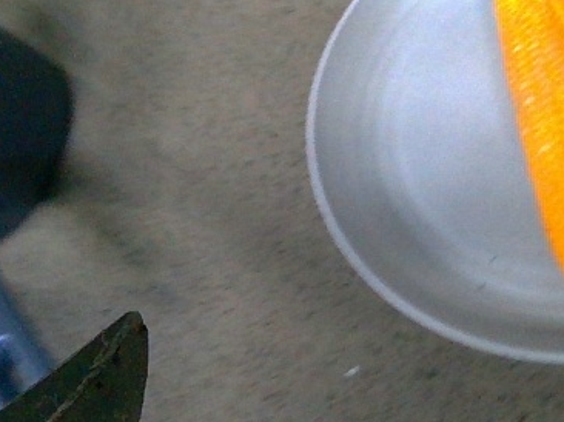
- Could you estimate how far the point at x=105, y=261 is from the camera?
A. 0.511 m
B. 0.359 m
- B
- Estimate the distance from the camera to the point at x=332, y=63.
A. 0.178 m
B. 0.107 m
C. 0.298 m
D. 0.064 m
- C
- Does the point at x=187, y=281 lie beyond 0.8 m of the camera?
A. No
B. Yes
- A
